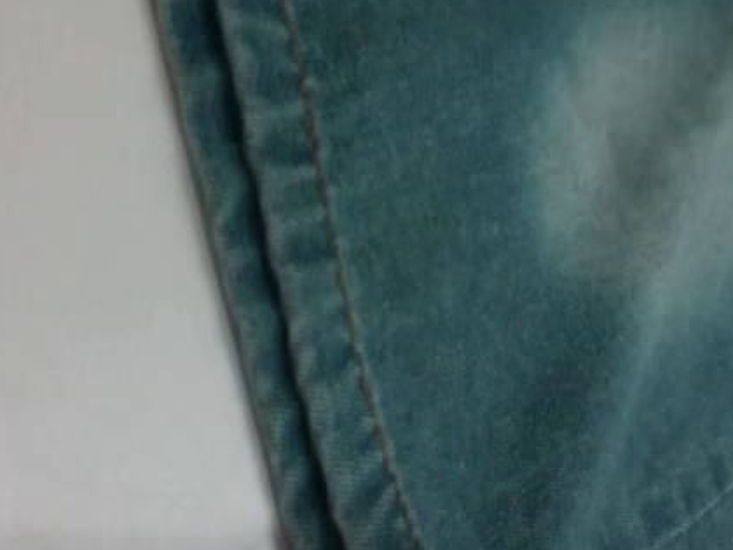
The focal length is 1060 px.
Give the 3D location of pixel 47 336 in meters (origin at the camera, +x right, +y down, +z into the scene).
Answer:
(-0.047, 0.009, 0.158)

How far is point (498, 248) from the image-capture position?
0.23 meters

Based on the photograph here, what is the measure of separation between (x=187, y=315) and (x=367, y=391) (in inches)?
1.62

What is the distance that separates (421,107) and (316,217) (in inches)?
1.55

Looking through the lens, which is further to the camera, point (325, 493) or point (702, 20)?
point (702, 20)

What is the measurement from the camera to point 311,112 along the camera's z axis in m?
0.19

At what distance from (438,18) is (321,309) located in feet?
0.23

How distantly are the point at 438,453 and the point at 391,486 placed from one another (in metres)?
0.01

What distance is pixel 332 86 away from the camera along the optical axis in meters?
0.20

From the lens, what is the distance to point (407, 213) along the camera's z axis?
213 mm

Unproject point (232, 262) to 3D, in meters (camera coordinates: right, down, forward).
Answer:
(-0.023, -0.002, 0.183)

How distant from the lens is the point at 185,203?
17.9 cm

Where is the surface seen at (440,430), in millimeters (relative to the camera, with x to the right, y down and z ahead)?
(15, 31, 213)

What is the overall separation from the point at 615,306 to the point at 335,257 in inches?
3.57

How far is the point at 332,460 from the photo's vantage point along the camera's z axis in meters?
0.19

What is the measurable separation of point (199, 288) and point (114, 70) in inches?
1.50

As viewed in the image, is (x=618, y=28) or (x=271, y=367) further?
(x=618, y=28)

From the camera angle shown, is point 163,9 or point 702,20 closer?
point 163,9

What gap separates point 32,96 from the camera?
159 mm

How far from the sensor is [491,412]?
225 mm

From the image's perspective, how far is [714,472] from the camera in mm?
292
